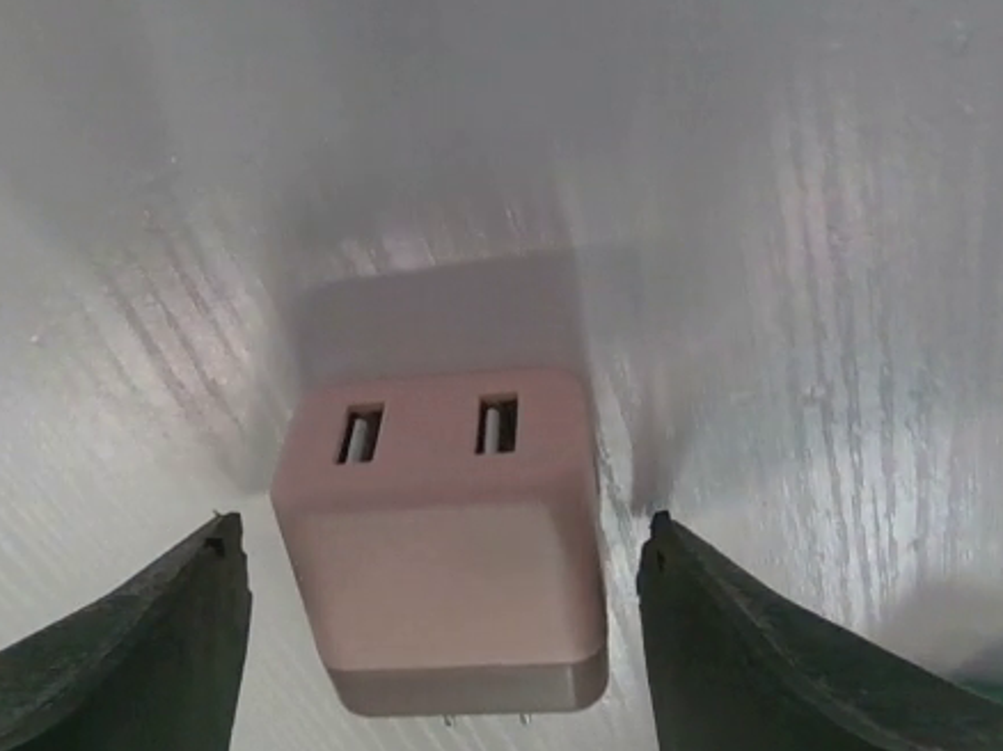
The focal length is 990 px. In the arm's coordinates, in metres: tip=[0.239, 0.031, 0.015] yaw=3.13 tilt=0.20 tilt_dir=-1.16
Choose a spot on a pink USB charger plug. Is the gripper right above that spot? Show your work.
Pink USB charger plug: at (449, 571)
Going straight down, the gripper lands at: (444, 533)
Gap right in the image ≈ 0.003 m
Gap up in the image ≈ 0.013 m, ignoring height (the point only appears below the landing spot because of the viewpoint)
Image right, in the arm's axes = (cos(yaw), sin(yaw)) = (cos(3.13), sin(3.13)) = (-1.000, 0.012)
Image up, in the arm's axes = (-sin(yaw), cos(yaw)) = (-0.012, -1.000)
Move = gap right * image right + gap up * image up = 0.003 * (-1.000, 0.012) + 0.013 * (-0.012, -1.000) = (-0.003, -0.013) m
New position = tip + move = (0.239, 0.031) + (-0.003, -0.013) = (0.236, 0.018) m
Distance to move = sqrt((-0.003)^2 + (-0.013)^2) = 0.013 m
Lined up (within 0.02 m)? 0.013 < 0.02, so yes
